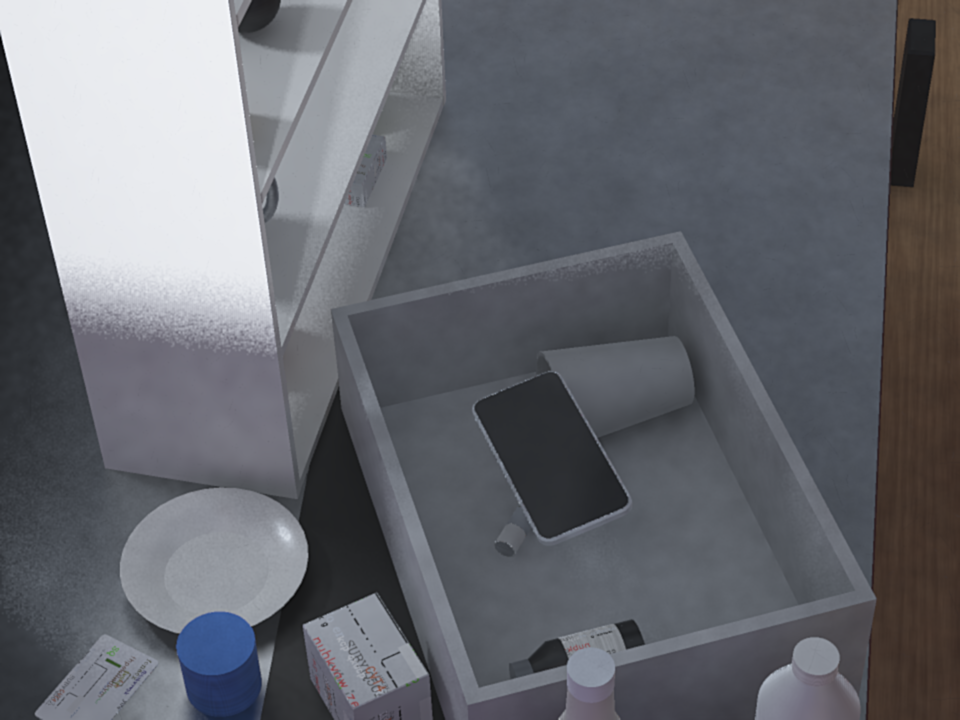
**Could you estimate how far the cup at x=623, y=380 is from the camera? Tell me briefly.**
Depth: 1.69 meters.

**I'd like the distance from the camera to the box at x=366, y=665. Tell me briefly.**
The camera is 1.51 meters from the box at x=366, y=665.

**Say the depth of point x=521, y=552. Tell me briefly.**
Maybe 1.66 meters.

**Check: the card at x=99, y=683 nearer than 0.7 meters to camera?**
No

**4 meters — is point x=242, y=383 closer than that to the camera?**
Yes

**I want the one farther from the camera, the plate at x=213, y=558 or point x=545, y=28. Tell me briefly.**
Farther: point x=545, y=28

